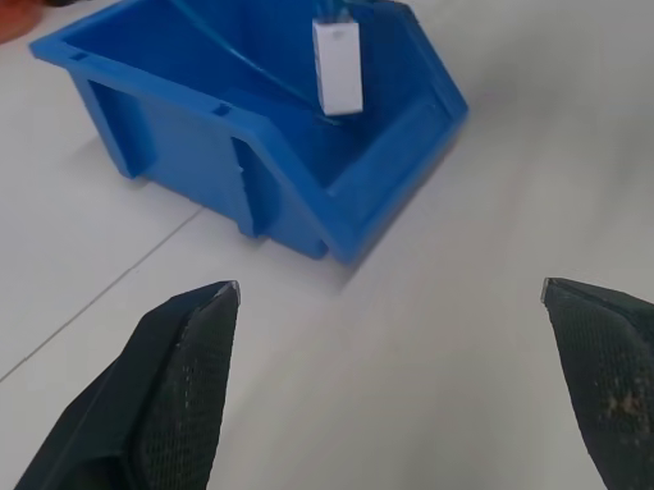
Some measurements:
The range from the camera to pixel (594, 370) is 8.1 centimeters.
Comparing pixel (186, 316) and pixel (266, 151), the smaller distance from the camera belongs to pixel (186, 316).
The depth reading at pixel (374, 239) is 26.8 centimeters.
